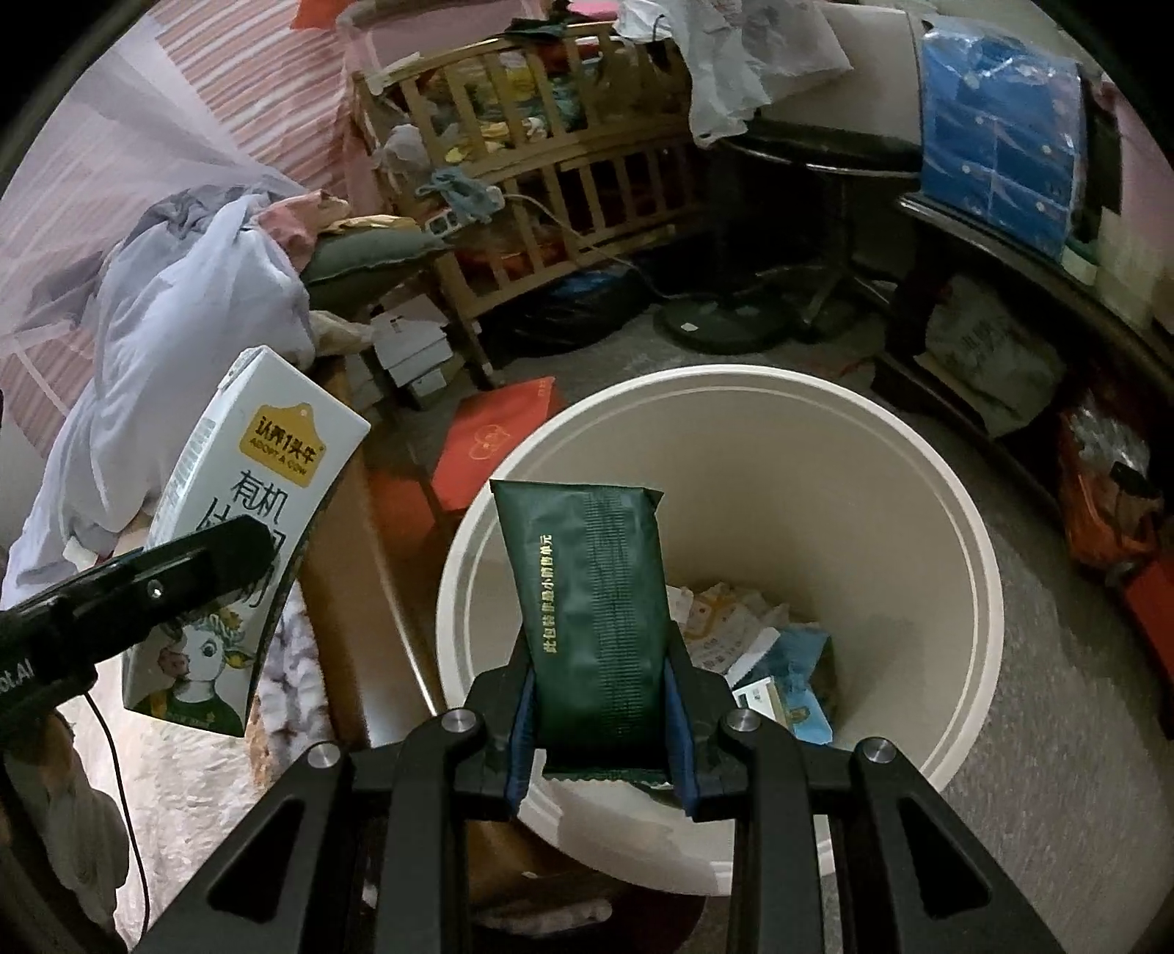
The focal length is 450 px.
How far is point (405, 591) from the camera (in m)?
0.227
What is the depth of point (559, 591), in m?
0.105
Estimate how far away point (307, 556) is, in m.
0.248
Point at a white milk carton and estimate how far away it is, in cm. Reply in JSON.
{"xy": [266, 452], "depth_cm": 10.3}
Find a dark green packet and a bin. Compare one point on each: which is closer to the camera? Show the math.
Dark green packet: pixel (580, 544), depth ≈ 11.1 cm
Bin: pixel (800, 494), depth ≈ 29.0 cm
Depths: 11.1 < 29.0
Answer: dark green packet
